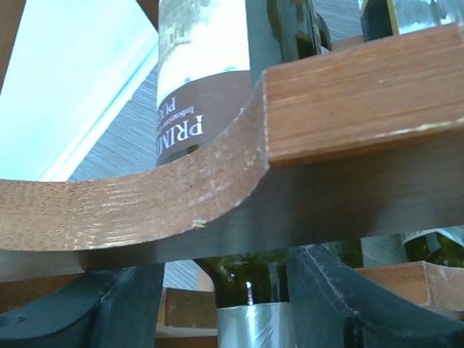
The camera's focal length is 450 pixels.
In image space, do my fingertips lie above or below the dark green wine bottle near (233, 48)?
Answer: Below.
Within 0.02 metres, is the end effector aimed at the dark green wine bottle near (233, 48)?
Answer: Nope.
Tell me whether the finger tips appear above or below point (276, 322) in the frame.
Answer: Above.
